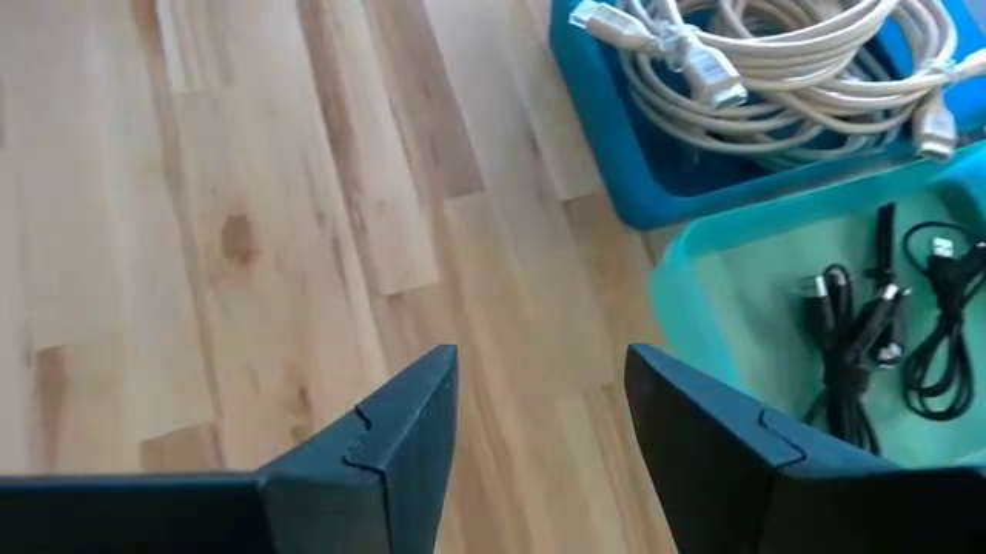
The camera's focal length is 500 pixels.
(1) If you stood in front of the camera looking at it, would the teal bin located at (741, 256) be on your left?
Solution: yes
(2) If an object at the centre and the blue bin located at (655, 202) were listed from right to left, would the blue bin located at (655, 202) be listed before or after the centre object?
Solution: before
